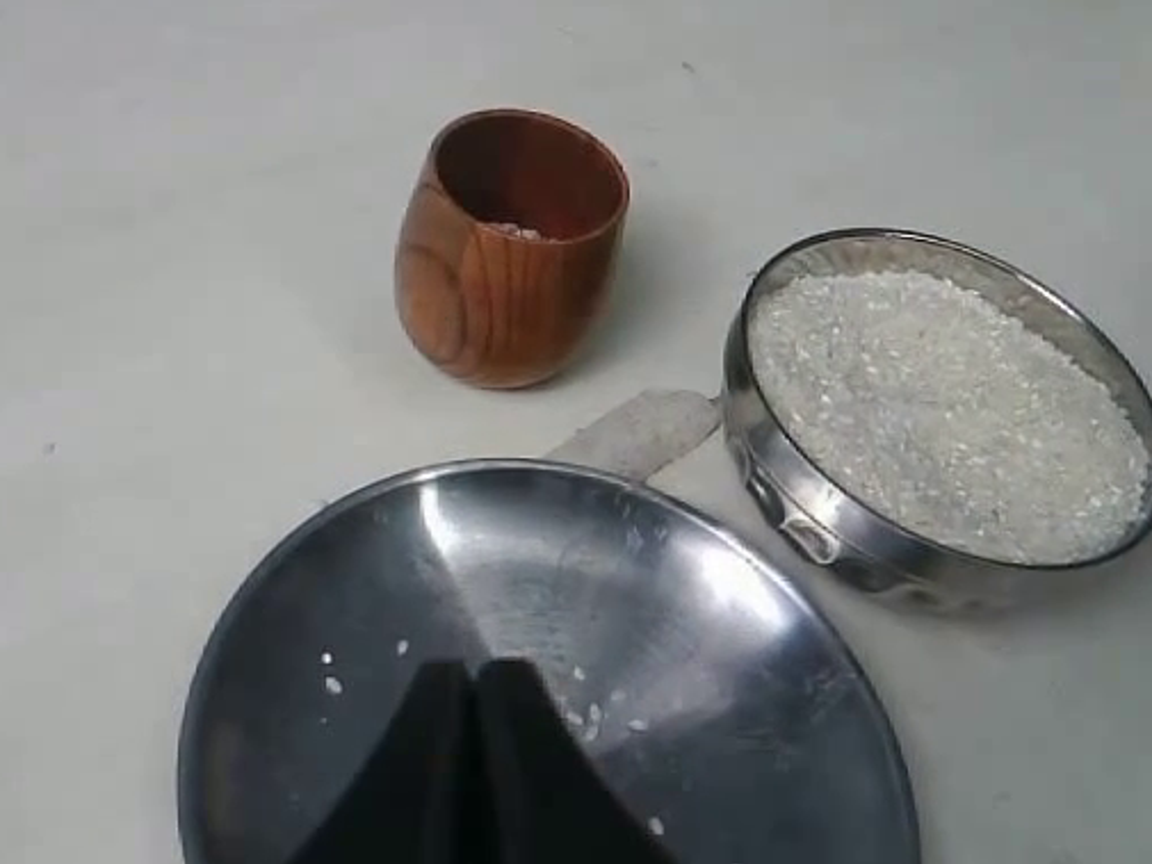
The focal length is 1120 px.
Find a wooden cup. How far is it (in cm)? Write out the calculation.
Pixel: (496, 304)
Endpoints: (464, 378), (551, 117)
Size in the image = √((551 − 464)² + (378 − 117)²) = 275 px
True size ≈ 9.3 cm
Distance from the camera = focal length × true size ÷ size in the image = 1120 × 9.3 ÷ 275 = 37.9 cm
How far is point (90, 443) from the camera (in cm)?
35.7
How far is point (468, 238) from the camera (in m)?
0.342
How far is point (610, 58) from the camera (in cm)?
55.0
